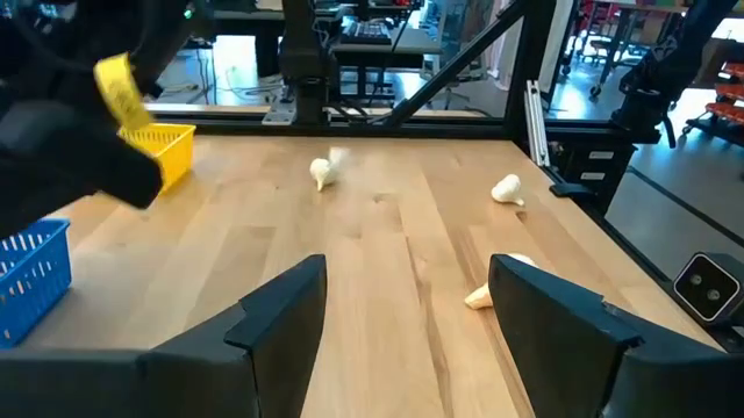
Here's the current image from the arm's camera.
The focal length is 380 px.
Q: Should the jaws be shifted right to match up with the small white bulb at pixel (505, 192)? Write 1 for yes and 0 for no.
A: 1
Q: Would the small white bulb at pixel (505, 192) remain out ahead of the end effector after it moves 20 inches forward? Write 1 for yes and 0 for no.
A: 0
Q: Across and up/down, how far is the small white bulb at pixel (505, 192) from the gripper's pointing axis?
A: right 6.0 inches / down 3.2 inches
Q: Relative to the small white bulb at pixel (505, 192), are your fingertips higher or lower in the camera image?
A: lower
